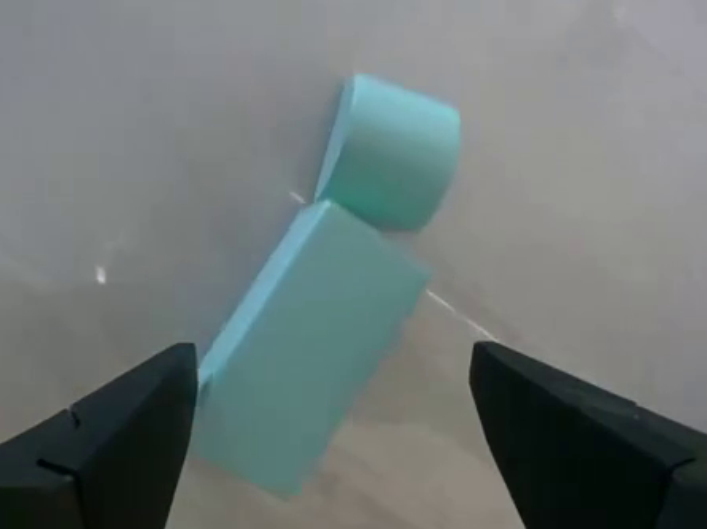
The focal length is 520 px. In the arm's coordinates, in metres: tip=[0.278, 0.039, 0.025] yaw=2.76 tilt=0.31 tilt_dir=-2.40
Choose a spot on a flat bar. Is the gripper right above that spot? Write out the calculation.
Flat bar: pixel (302, 358)
Going straight down, the gripper lands at: (332, 351)
Gap right in the picture ≈ -0.008 m
Gap up in the picture ≈ -0.002 m
Picture right, in the arm's axes = (cos(yaw), sin(yaw)) = (cos(2.76), sin(2.76)) = (-0.928, 0.372)
Picture up, in the arm's axes = (-sin(yaw), cos(yaw)) = (-0.372, -0.928)
Move = gap right · picture right + gap up · picture up = -0.008 · (-0.928, 0.372) + (-0.002) · (-0.372, -0.928) = (0.008, -0.001) m
Goal = tip + move = (0.278, 0.039) + (0.008, -0.001) = (0.286, 0.038) m
Distance to move = √(0.008² + (-0.001)²) = 0.008 m
Lined up (within 0.02 m)? 0.008 < 0.02, so yes
